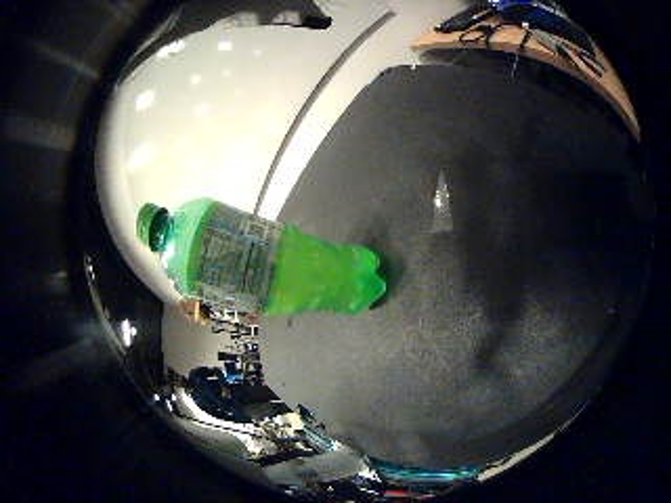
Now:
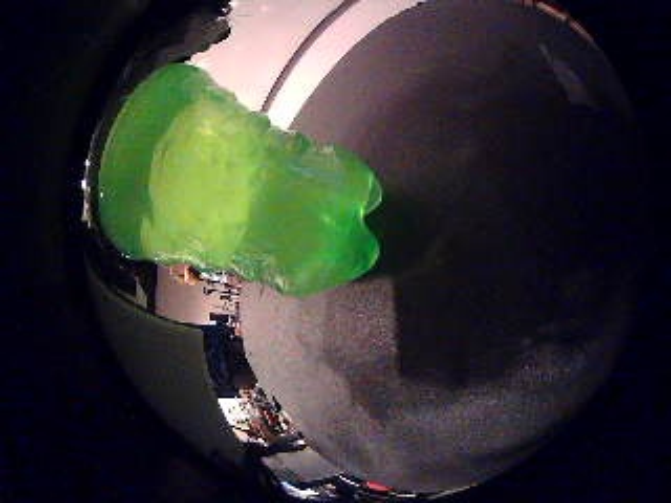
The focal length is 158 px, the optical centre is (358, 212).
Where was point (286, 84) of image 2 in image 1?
[289, 151]
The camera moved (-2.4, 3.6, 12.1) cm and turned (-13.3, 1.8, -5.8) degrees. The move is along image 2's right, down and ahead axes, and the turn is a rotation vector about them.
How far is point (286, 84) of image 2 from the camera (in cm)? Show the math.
In image 1: (289, 151)
Lens distortion: too large to triangulate
Estimated depth ≈ 52.6 cm
